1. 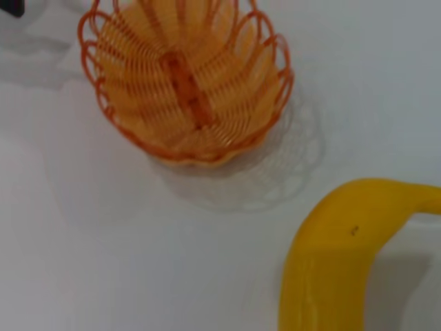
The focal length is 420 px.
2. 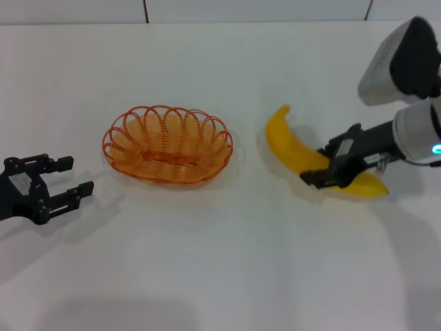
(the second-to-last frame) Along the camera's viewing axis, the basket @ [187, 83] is 0.297 m out.
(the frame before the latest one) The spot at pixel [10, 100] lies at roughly 0.307 m from the camera.
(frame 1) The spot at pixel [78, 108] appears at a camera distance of 0.299 m.
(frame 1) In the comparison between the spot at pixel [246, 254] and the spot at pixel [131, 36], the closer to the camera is the spot at pixel [246, 254].
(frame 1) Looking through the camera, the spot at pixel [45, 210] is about 0.256 m away.
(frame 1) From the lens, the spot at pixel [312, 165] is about 0.262 m away.
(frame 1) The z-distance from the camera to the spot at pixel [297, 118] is 0.282 m.
